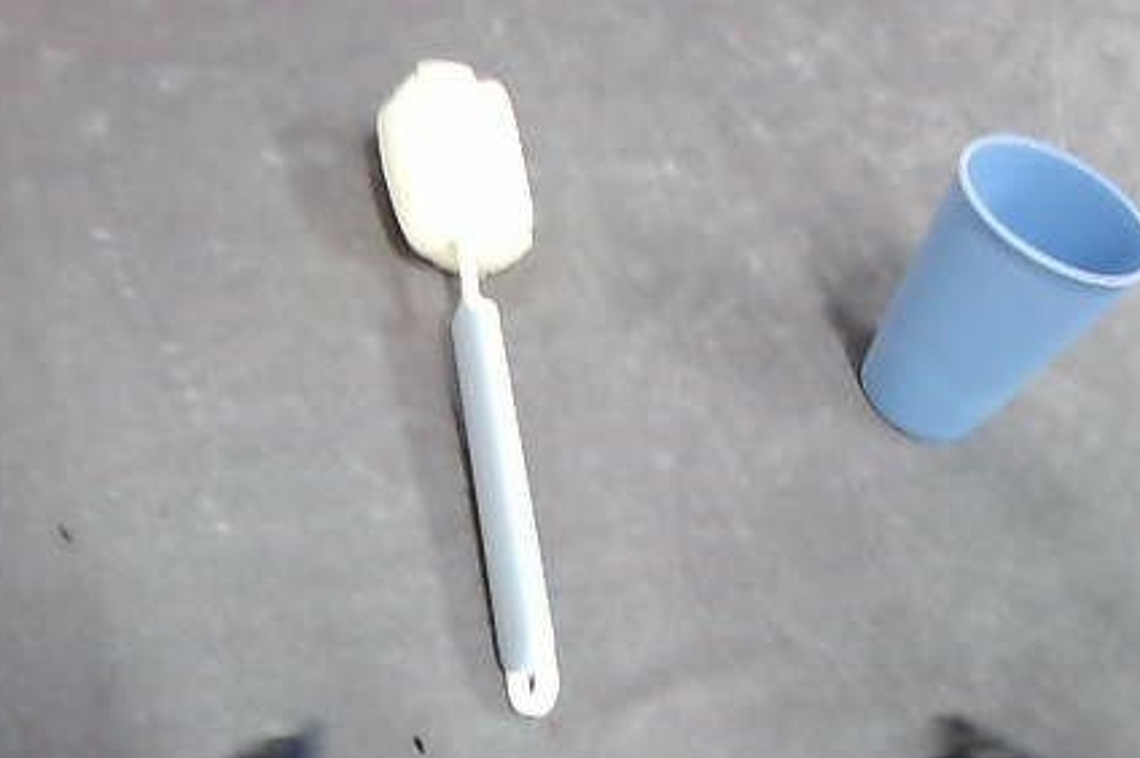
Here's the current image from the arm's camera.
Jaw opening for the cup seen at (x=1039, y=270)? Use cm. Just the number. 6.9
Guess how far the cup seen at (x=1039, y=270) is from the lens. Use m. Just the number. 0.438
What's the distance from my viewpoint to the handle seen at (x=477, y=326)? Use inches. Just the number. 17.9
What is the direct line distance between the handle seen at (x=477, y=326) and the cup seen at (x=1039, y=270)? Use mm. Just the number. 205
